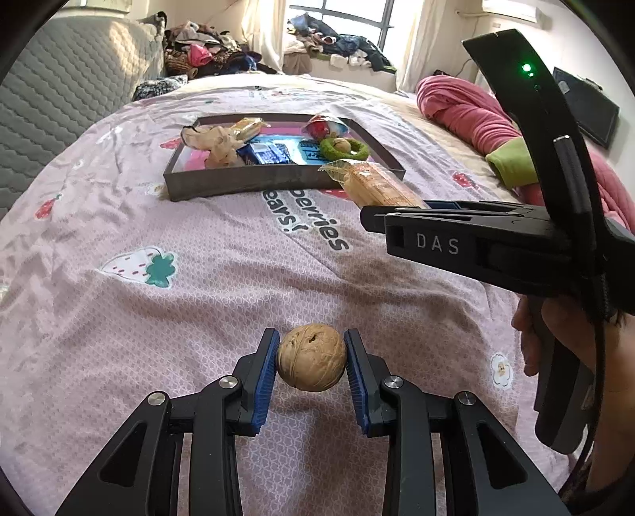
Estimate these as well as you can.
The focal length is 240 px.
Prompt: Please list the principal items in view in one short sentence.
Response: The view includes a bed with a patterned sheet, a tray of small items, a walnut, black gripper jaws, a hand-held device, a rolled pink blanket, and piles of clothing.

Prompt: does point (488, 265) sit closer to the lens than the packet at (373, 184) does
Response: Yes

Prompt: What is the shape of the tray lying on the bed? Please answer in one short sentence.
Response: The tray is rectangular.

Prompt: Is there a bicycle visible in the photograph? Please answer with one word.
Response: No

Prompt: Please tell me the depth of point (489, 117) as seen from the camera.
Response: About 21.8 inches

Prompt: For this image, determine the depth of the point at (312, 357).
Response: About 3.8 inches

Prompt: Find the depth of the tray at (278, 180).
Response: About 10.5 inches

